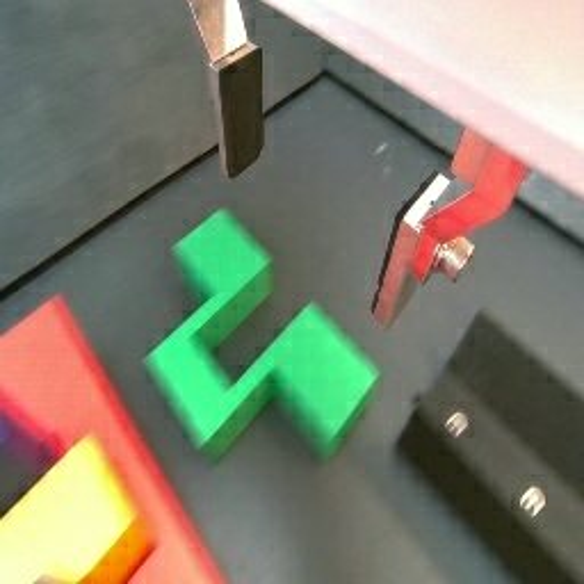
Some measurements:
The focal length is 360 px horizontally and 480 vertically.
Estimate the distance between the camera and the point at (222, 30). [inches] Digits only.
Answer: 5.9
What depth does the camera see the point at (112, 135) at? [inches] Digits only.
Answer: 12.5
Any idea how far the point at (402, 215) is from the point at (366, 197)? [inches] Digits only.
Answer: 9.5
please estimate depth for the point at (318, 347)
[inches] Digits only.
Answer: 9.2
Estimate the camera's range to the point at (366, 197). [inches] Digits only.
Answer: 13.7
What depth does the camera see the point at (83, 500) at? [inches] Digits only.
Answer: 5.5
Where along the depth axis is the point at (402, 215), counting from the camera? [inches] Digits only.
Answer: 4.5
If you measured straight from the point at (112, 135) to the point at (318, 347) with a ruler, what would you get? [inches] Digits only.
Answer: 9.3
